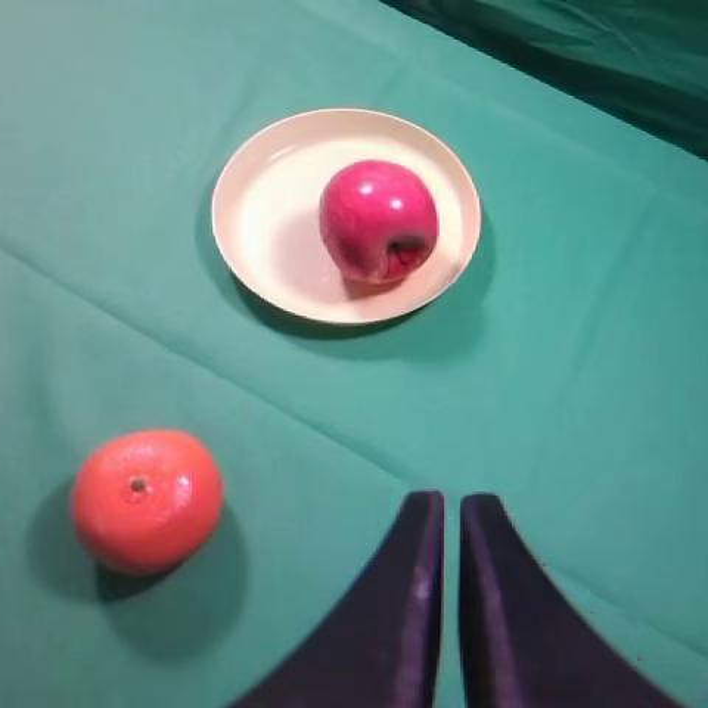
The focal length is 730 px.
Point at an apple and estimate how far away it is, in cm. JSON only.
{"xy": [378, 220], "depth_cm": 43.3}
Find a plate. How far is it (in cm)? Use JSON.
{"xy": [273, 199], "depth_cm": 52.3}
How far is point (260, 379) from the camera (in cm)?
46.4
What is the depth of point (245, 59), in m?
0.59
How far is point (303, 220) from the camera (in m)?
0.52
